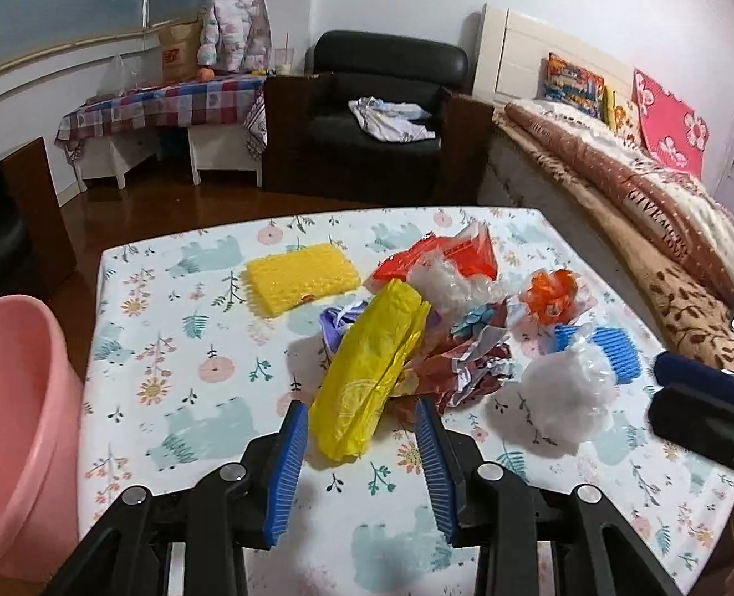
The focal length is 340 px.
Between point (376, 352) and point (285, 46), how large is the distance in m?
1.99

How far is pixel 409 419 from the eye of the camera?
0.602 feet

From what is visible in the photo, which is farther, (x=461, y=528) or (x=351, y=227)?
(x=351, y=227)

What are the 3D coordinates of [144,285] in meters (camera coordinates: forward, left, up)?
(0.239, 0.183, 0.013)

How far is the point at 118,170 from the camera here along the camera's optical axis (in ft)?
4.69

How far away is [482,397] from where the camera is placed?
0.683 ft

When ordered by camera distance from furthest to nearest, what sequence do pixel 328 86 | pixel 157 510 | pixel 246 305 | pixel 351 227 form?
pixel 328 86 > pixel 351 227 > pixel 246 305 > pixel 157 510

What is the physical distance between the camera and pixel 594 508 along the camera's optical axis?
54 mm

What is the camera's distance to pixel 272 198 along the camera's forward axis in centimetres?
143.5

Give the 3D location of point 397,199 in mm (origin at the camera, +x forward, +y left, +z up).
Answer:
(1403, -130, 420)

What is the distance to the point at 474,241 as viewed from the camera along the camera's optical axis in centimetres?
26.7

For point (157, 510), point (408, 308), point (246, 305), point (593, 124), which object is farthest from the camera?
point (593, 124)

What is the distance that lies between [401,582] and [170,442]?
5.62 inches

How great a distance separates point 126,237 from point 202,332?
1304mm

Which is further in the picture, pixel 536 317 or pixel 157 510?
pixel 536 317

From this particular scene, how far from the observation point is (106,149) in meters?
1.33

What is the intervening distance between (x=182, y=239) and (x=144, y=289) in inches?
2.49

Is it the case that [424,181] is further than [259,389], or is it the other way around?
[424,181]

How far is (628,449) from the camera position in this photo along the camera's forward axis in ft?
0.58

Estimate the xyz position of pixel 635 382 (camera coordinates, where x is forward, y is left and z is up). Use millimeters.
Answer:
(228, -240, -70)

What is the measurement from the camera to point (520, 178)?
3.119 ft

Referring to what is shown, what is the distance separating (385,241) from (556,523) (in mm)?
292

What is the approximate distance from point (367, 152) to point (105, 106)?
1.39m
